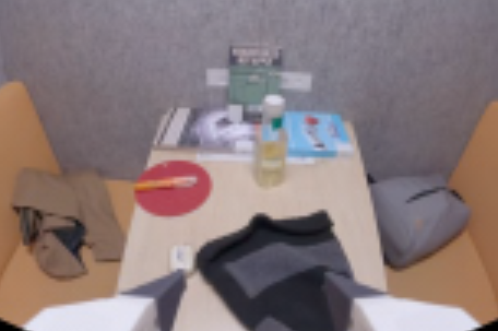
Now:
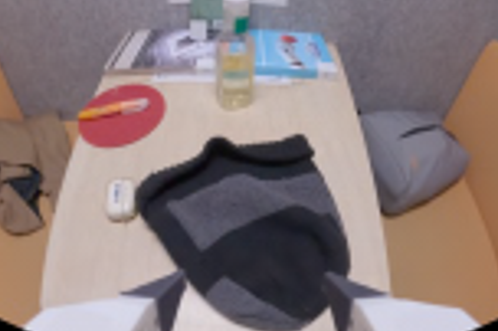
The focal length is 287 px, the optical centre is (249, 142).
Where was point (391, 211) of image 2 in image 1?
[398, 265]
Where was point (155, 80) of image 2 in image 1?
[199, 158]
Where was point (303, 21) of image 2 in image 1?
[323, 103]
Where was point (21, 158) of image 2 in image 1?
[64, 211]
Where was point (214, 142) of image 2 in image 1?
[258, 217]
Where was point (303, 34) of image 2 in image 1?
[323, 115]
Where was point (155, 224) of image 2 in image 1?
[214, 280]
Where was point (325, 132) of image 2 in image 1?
[342, 204]
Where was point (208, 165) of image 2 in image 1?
[253, 235]
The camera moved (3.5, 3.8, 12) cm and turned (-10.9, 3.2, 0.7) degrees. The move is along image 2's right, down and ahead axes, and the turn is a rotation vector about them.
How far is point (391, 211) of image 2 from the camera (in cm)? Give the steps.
Match in image 1: (398, 265)
Lens distortion: too large to triangulate
Depth ≈ 66.7 cm
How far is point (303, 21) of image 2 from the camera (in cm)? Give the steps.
Match in image 1: (323, 103)
Lens distortion: too large to triangulate
Depth ≈ 68.8 cm
